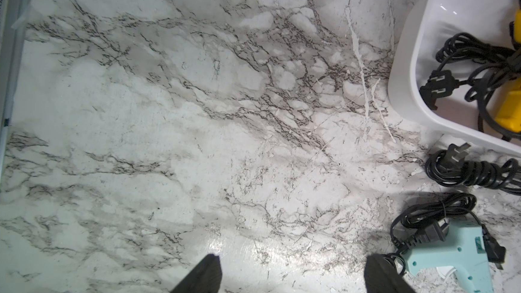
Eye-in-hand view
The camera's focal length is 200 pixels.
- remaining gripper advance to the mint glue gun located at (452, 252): 10.0 cm.
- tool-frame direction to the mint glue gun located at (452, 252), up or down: Down.
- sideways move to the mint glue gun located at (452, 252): Right: 19.7 cm.
